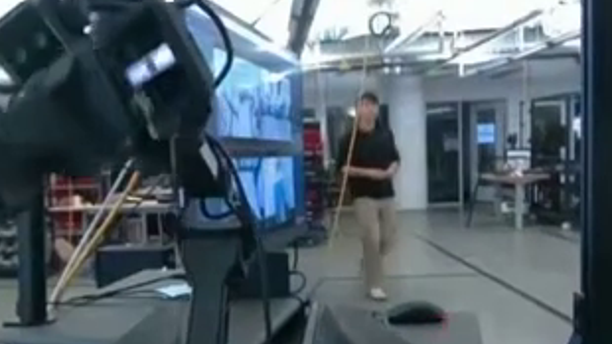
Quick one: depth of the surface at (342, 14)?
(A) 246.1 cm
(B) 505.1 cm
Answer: (B) 505.1 cm
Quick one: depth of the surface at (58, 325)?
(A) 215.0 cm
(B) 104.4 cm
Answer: (B) 104.4 cm
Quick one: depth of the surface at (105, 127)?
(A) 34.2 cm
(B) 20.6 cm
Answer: (A) 34.2 cm
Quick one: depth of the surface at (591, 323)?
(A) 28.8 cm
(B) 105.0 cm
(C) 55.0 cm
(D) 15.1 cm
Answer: (C) 55.0 cm
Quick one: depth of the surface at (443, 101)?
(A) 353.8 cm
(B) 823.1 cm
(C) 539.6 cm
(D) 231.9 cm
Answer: (C) 539.6 cm
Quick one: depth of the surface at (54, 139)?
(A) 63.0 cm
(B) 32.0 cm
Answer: (B) 32.0 cm
